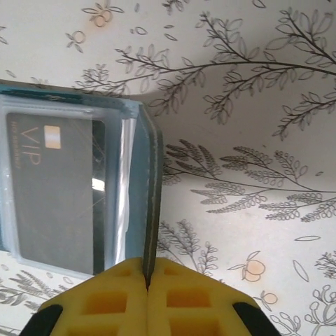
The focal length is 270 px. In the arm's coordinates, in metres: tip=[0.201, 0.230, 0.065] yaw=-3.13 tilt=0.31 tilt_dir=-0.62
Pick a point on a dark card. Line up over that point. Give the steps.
Dark card: at (57, 189)
Going straight down, the gripper lands at: (171, 209)
Offset right in the image ≈ -0.058 m
Offset up in the image ≈ 0.013 m
Image right, in the arm's axes = (cos(yaw), sin(yaw)) = (cos(-3.13), sin(-3.13)) = (-1.000, -0.012)
Image up, in the arm's axes = (-sin(yaw), cos(yaw)) = (0.012, -1.000)
Move = offset right × image right + offset up × image up = -0.058 × (-1.000, -0.012) + 0.013 × (0.012, -1.000) = (0.058, -0.012) m
Goal = tip + move = (0.201, 0.230) + (0.058, -0.012) = (0.259, 0.218) m
Distance to move = √(0.058² + (-0.012)²) = 0.059 m
Lined up already (within 0.02 m)? 0.059 ≥ 0.02, so no
